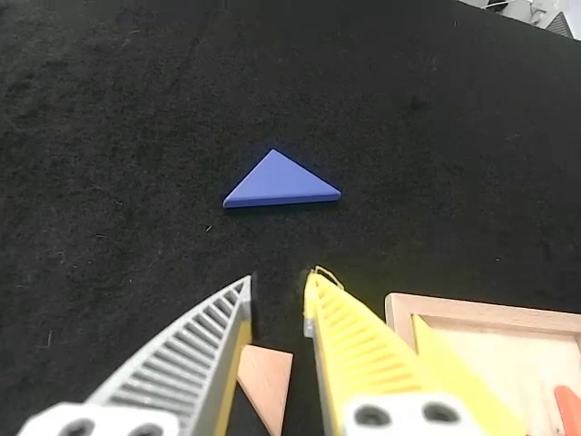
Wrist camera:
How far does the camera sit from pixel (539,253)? 25.1 cm
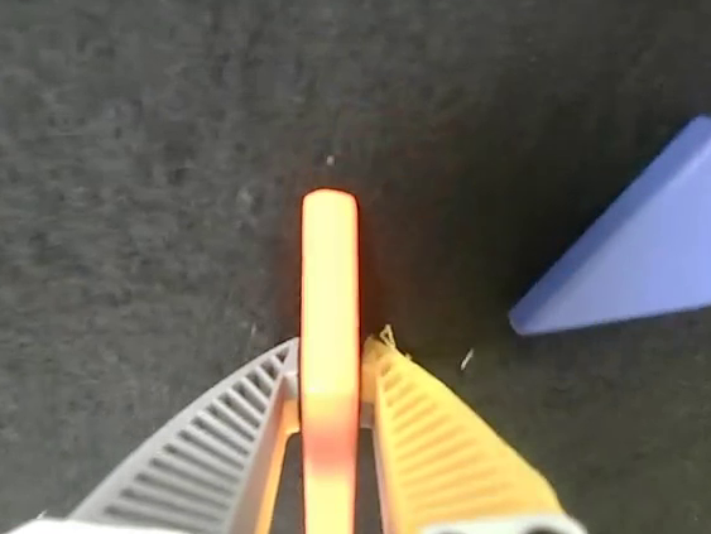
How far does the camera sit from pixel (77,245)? 11.0 cm
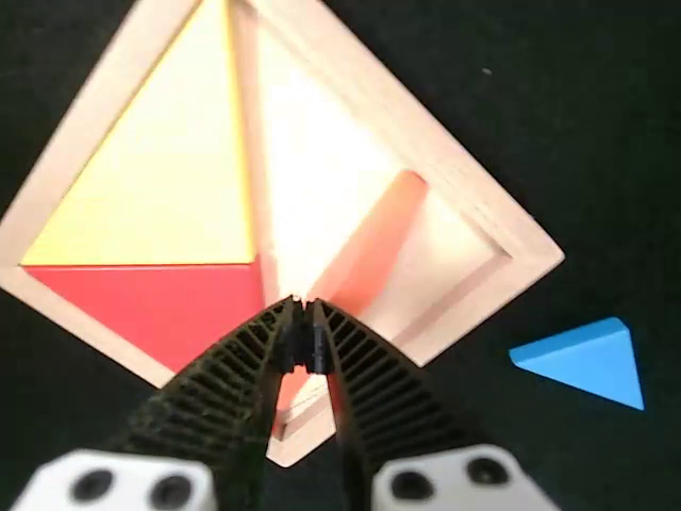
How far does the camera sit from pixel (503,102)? 12.1 cm
